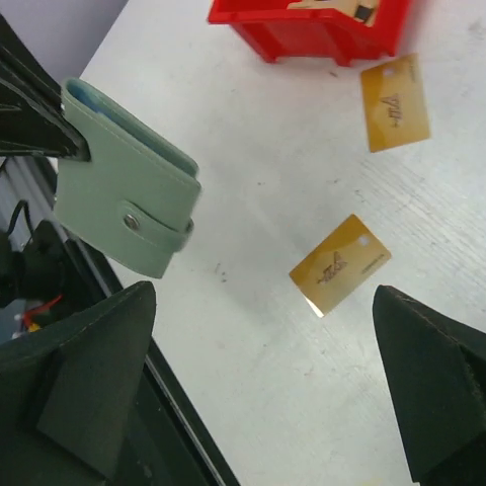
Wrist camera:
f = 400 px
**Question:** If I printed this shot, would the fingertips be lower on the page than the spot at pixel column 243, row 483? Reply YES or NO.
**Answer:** NO.

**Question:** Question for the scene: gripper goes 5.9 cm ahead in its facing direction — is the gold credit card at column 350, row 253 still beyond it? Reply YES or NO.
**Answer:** YES

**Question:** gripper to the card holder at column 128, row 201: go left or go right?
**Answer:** I'm going with left.

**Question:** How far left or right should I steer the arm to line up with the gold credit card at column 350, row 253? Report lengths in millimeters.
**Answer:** From here, 74 mm to the right.

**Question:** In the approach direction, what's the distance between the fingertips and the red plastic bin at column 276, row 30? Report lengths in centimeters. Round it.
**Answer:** Approx. 32 cm.

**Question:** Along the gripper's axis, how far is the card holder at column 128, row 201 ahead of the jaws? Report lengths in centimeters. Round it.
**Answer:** Estimated 7 cm.

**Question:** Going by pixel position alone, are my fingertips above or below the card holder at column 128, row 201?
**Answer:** The fingertips appear below the card holder at column 128, row 201 in the image.

